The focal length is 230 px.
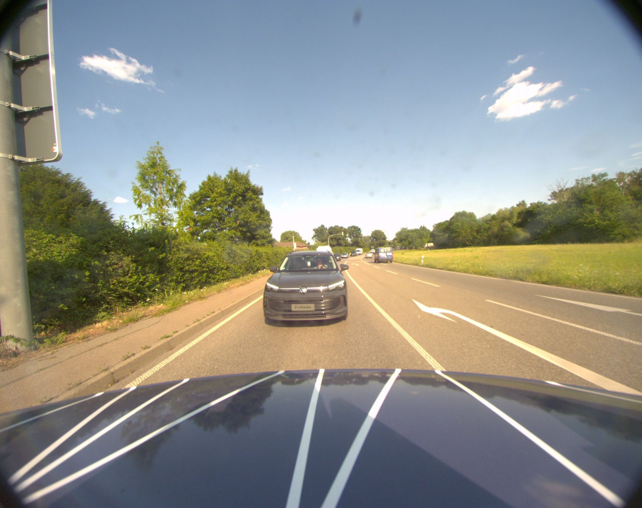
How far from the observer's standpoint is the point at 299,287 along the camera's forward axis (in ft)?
15.0

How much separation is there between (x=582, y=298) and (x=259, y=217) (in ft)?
72.1

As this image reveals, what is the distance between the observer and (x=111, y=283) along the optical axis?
561 cm

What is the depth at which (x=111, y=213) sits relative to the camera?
1402cm

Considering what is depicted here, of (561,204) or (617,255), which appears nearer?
(617,255)

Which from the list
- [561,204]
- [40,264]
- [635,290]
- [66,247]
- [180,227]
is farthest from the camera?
[561,204]

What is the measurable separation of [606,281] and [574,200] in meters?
56.6

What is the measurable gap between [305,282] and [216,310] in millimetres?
3206

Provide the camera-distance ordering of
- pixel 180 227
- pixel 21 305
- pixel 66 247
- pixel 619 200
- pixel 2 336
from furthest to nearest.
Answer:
pixel 619 200, pixel 180 227, pixel 66 247, pixel 21 305, pixel 2 336

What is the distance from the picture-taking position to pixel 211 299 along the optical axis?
818 cm

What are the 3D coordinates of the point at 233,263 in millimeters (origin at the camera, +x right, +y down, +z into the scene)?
(-5356, 396, 13656)

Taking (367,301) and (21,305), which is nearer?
(21,305)

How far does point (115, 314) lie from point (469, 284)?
1268 cm

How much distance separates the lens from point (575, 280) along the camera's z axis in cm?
826

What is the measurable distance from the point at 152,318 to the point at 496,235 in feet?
319

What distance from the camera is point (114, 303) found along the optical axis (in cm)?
587

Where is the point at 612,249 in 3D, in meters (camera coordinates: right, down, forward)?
(25.37, -0.58, 19.67)

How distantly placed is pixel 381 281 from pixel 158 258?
33.0 feet

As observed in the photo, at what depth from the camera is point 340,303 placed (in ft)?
14.7

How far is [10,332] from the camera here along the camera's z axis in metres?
3.43

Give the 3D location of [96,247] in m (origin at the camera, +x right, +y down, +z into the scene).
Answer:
(-5.51, -0.22, 5.49)

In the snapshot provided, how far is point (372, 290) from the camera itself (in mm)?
9739

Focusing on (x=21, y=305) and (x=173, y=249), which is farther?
(x=173, y=249)
